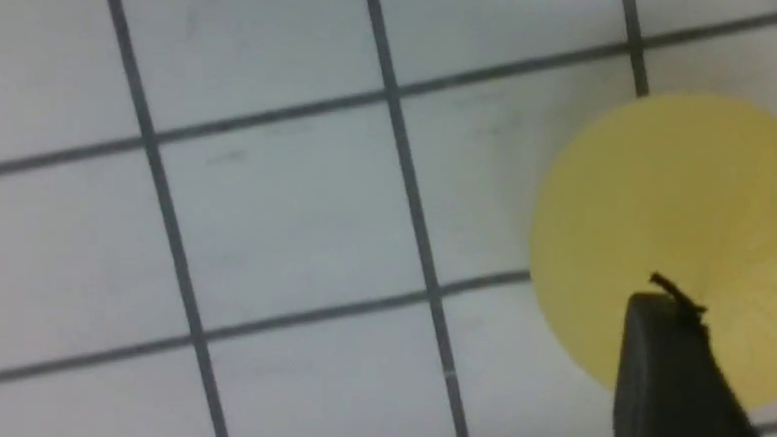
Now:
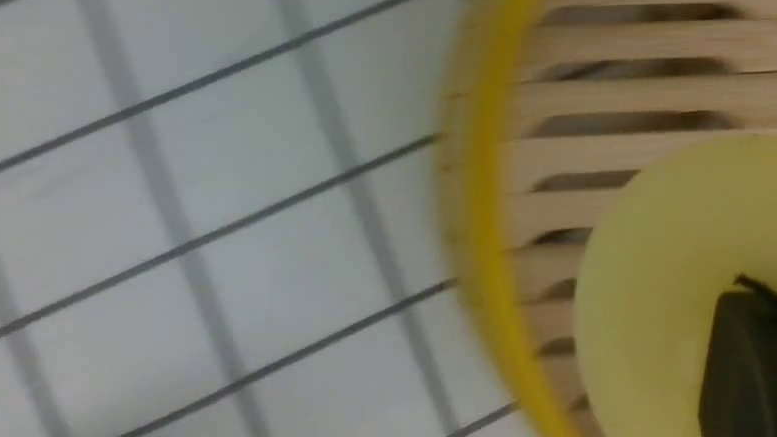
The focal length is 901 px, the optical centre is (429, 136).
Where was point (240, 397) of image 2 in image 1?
out of view
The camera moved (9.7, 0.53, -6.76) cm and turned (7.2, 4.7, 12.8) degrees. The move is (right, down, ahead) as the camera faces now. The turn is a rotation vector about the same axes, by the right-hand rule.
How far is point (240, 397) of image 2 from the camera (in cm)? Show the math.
Same point in image 1: out of view, so can't triangulate
Depth ≈ 24.9 cm
